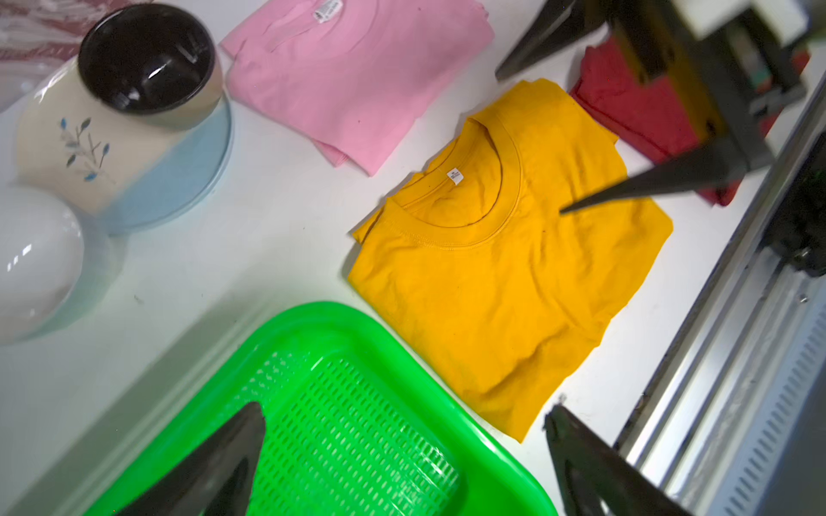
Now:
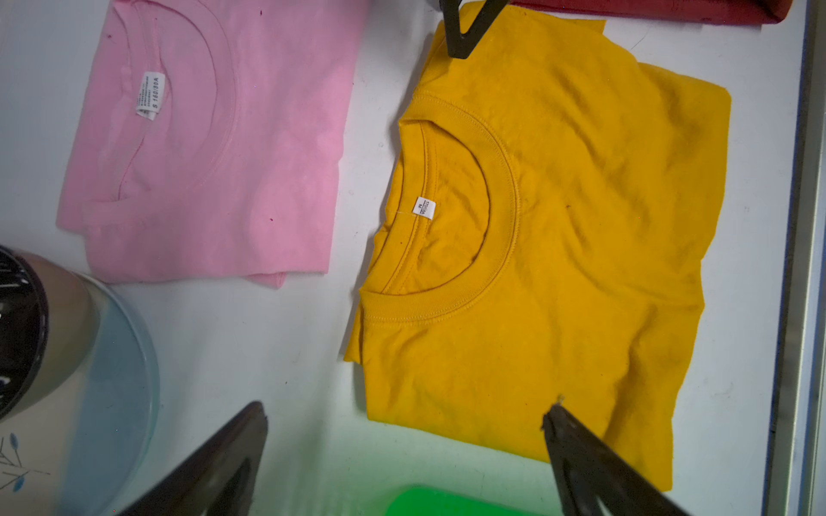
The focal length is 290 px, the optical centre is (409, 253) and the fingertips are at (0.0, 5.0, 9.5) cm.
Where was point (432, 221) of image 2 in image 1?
[455, 186]
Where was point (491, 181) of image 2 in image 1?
[504, 187]
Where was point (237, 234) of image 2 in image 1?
[333, 117]
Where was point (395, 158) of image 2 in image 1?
[452, 138]
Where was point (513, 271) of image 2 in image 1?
[490, 247]
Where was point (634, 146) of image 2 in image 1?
[602, 220]
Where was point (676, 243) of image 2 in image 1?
[600, 295]
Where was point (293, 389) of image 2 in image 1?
[306, 235]
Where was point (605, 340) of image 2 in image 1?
[525, 327]
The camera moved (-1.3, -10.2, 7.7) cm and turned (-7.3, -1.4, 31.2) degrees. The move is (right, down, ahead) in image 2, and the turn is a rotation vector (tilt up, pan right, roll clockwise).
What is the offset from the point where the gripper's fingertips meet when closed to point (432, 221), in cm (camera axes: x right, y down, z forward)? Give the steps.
Same point in image 1: (455, 186)
Lens distortion: small
Corrected for the turn = (455, 186) rotated by (7.3, 1.4, -31.2) degrees = (411, 130)
Shift in y = 130 - 221 = -91 px
Pixels from centre = 130 - 253 = -123 px
Depth = (focal length · move down - pixels from centre · move ahead) / shift = (290 · (-10.2) - (-123) · 7.7) / (-91) = (-2958 - (-947.1)) / (-91) = -2010.9 / (-91) = 22.1 cm
Right of the camera = (x - centre x) · depth / focal length = (432 - 409) · 22.1 / 290 = 1.8 cm
Down from the camera = (y - centre y) · depth / focal length = (221 - 253) · 22.1 / 290 = -2.4 cm
Offset = (right, down, depth) - fingertips = (1.8, -2.4, 22.1) - (0.0, 5.0, 9.5) = (1.8, -7.4, 12.6) cm
Would the fingertips close on that exact spot? no
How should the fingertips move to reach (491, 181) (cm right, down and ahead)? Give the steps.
Same point in image 1: (504, 187)
Lens distortion: small
Corrected for the turn = (504, 187) rotated by (7.3, 1.4, -31.2) degrees = (455, 103)
Shift in y = 103 - 181 = -78 px
Pixels from centre = 103 - 253 = -150 px
Depth = (focal length · move down - pixels from centre · move ahead) / shift = (290 · (-10.2) - (-150) · 7.7) / (-78) = (-2958 - (-1155)) / (-78) = -1803 / (-78) = 23.1 cm
Right of the camera ≈ 6.5 cm
Down from the camera ≈ -5.4 cm
Offset = (right, down, depth) - fingertips = (6.5, -5.4, 23.1) - (0.0, 5.0, 9.5) = (6.5, -10.4, 13.6) cm
Would the fingertips close on that exact spot? no
